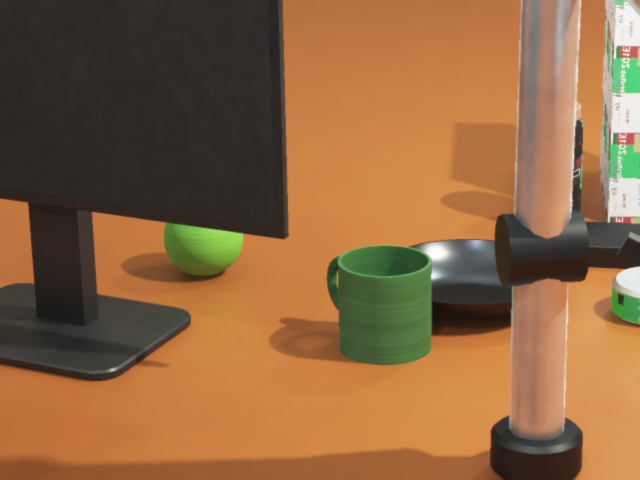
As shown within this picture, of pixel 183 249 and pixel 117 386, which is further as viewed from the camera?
pixel 183 249

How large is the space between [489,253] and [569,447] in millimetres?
465

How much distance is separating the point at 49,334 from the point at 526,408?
51.4cm

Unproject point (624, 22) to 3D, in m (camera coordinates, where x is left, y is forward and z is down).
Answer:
(-0.326, 1.919, -0.233)

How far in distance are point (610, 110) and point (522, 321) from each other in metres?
0.66

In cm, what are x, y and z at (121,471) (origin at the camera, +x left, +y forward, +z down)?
(16.1, 144.8, 18.7)

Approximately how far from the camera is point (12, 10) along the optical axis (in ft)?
5.33

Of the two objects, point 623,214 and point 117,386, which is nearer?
point 117,386

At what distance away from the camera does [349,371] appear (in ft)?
5.34

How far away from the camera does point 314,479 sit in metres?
1.43

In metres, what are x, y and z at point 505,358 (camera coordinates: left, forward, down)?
(-0.171, 1.650, 0.109)

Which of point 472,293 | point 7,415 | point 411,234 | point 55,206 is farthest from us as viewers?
point 411,234

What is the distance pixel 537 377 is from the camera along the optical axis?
139.1 cm

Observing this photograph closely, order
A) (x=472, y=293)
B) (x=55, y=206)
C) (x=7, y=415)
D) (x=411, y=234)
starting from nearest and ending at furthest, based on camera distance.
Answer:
(x=7, y=415) < (x=55, y=206) < (x=472, y=293) < (x=411, y=234)

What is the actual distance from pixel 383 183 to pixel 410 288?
0.54 m

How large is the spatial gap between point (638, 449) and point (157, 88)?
0.52 m

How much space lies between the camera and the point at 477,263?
184.0cm

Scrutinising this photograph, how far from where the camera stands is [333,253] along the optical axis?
6.313 feet

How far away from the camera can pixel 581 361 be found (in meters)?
1.64

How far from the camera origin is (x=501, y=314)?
67.27 inches

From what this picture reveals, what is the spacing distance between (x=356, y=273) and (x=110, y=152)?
249mm

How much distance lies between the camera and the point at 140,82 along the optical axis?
158.9 centimetres

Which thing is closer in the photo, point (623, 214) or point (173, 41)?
point (173, 41)
